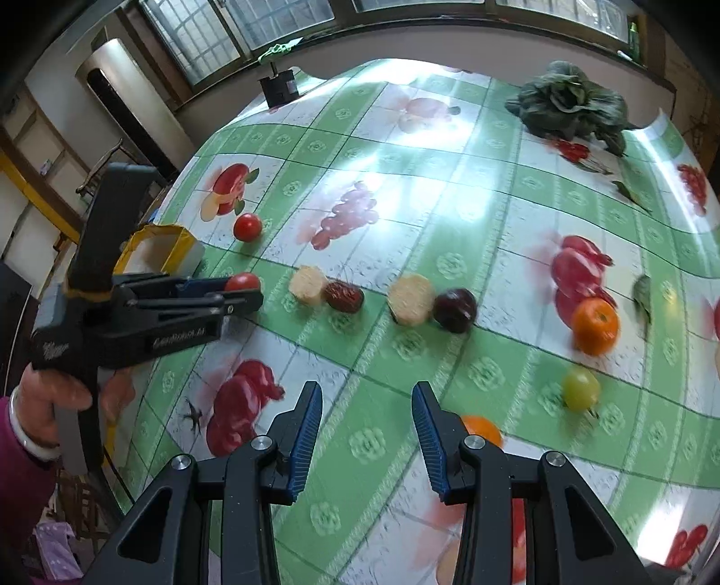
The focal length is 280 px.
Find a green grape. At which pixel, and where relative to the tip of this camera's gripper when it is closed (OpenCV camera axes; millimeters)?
(581,389), offset (124, 3, -11)

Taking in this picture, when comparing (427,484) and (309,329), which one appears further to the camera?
(309,329)

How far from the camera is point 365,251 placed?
220 millimetres

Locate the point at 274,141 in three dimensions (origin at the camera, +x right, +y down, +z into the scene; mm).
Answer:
(-117, -238, 303)

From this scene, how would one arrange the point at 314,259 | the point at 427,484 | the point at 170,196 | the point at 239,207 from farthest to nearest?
the point at 170,196, the point at 239,207, the point at 314,259, the point at 427,484

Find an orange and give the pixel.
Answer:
[484, 430]

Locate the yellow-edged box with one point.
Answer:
(176, 238)

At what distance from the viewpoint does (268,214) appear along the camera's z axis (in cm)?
28.4

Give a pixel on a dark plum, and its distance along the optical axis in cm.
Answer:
[455, 310], 15.7 cm

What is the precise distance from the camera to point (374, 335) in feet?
0.617

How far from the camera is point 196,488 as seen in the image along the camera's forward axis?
0.058m

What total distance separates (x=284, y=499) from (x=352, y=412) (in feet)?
0.352

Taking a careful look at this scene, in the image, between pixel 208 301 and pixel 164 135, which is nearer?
pixel 208 301

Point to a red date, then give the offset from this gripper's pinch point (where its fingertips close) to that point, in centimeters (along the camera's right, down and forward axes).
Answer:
[344, 296], offset (-1.3, -5.2, 5.9)

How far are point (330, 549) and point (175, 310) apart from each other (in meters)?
0.175

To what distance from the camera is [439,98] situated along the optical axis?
0.288 meters

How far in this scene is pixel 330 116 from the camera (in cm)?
29.9

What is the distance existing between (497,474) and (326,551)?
14.2 centimetres

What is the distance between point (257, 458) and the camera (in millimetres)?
69

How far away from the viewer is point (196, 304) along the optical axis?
150 mm

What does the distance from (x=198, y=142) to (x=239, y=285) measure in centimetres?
200.5

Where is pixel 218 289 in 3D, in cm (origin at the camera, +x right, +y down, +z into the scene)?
(-12.2, -2.6, 21.3)
